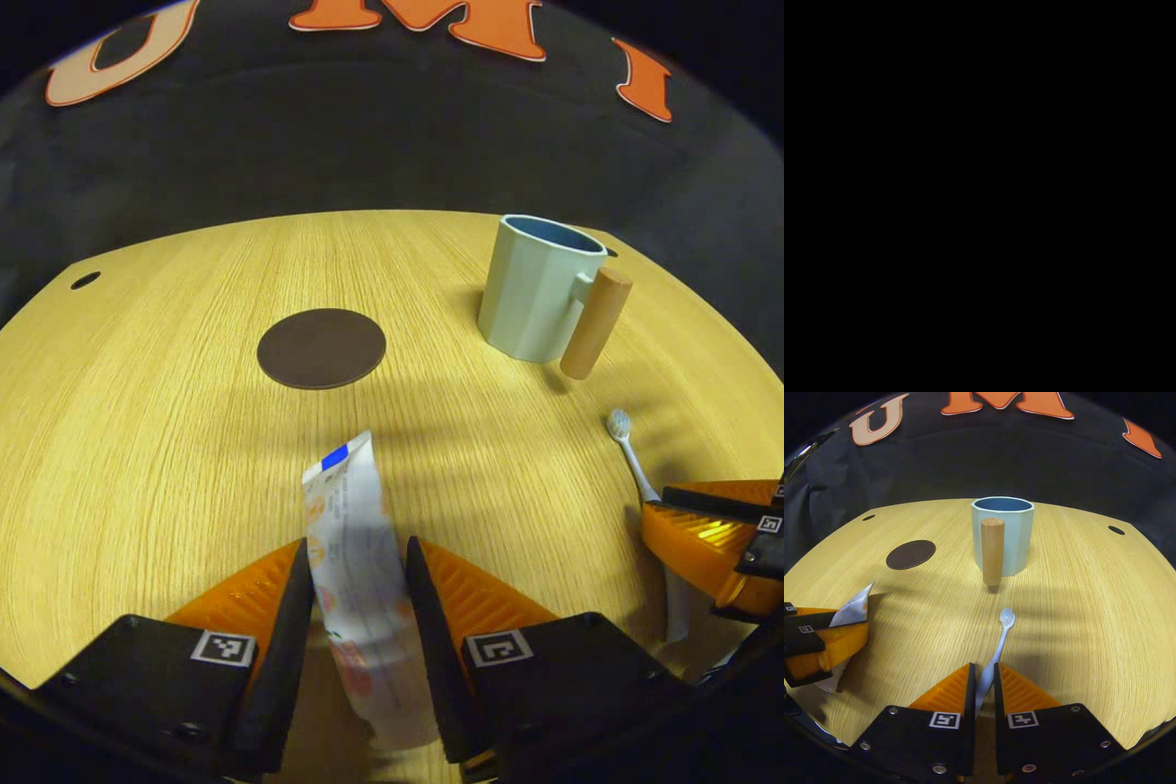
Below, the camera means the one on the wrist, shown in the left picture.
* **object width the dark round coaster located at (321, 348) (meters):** 0.092
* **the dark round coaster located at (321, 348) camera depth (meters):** 0.241
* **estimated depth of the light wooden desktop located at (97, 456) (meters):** 0.181
